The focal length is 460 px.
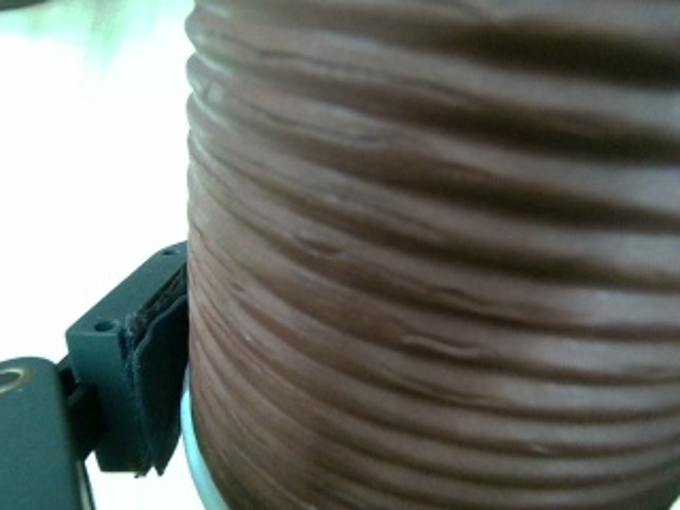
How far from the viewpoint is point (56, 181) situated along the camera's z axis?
0.153 m

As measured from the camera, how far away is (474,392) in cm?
5.3

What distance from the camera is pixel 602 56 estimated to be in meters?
0.041

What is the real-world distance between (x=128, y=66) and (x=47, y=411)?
13.0 cm

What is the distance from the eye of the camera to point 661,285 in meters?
0.048

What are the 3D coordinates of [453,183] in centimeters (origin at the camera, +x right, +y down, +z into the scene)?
(1.2, -0.7, 4.6)

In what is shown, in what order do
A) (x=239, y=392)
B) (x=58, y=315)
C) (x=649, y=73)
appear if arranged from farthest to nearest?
1. (x=58, y=315)
2. (x=239, y=392)
3. (x=649, y=73)

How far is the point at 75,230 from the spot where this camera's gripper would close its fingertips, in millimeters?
109

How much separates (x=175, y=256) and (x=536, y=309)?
7.1 cm

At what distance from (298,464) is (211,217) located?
0.035 m

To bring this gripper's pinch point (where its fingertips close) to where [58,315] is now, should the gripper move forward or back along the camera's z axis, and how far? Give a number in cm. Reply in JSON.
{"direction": "forward", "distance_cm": 3.9}

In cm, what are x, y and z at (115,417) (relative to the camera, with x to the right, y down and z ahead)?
(-3.7, 2.7, 7.7)

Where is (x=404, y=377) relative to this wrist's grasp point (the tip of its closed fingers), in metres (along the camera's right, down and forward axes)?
(-0.008, 0.012, -0.057)

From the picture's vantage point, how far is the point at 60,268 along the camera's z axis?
15.1cm

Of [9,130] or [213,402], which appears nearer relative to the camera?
[213,402]

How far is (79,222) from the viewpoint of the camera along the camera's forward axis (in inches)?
6.00

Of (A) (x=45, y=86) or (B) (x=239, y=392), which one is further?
(A) (x=45, y=86)

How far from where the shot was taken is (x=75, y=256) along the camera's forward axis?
0.151 meters

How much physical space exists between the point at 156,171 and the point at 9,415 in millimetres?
105

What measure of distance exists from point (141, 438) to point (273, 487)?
2.8cm

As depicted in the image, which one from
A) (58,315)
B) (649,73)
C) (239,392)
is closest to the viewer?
(649,73)

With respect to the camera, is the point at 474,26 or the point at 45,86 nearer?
the point at 474,26

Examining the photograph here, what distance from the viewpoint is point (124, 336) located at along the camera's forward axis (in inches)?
2.97

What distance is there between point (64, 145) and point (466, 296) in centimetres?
15.3

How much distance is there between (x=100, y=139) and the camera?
15.5 cm

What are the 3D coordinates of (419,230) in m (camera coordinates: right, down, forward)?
(0.008, -0.003, 0.049)

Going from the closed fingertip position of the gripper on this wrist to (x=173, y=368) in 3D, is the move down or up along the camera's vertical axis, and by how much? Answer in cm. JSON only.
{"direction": "down", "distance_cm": 1.8}
